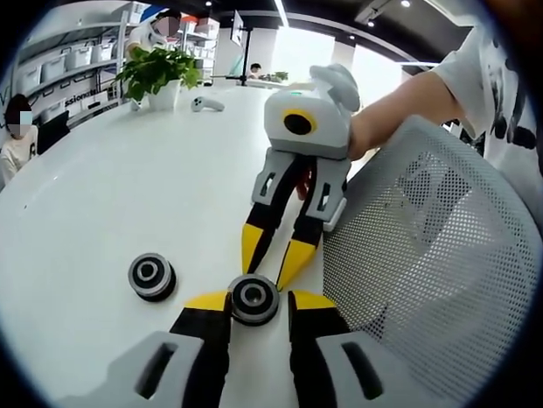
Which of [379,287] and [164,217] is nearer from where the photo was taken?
[379,287]

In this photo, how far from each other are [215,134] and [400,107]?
15.48 inches

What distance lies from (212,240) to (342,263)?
0.15 meters

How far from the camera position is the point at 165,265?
133 mm

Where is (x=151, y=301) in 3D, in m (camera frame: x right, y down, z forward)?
(-0.102, 0.083, 0.118)

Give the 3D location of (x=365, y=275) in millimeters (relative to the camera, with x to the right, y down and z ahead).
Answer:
(96, 72, 161)

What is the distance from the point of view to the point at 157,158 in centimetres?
29.8

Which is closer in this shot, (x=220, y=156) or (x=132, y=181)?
(x=132, y=181)

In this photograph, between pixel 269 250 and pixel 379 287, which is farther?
pixel 269 250

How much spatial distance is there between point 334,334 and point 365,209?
0.18 metres

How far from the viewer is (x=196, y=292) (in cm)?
13.8

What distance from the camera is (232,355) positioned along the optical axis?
0.340 feet

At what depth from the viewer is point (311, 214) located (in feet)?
0.50

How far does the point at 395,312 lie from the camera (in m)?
0.11

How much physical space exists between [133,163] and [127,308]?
276 mm

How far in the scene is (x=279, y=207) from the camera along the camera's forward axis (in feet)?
0.59

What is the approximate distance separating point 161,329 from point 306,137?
7.89 inches

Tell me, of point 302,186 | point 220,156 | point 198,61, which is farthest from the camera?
point 198,61

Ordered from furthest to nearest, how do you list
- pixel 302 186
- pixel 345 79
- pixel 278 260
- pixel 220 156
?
pixel 220 156
pixel 302 186
pixel 278 260
pixel 345 79

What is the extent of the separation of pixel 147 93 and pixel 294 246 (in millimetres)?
792

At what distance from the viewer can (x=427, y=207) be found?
0.13m

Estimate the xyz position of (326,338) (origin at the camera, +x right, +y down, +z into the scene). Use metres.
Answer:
(0.022, 0.053, 0.057)

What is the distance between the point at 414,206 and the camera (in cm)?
14.8
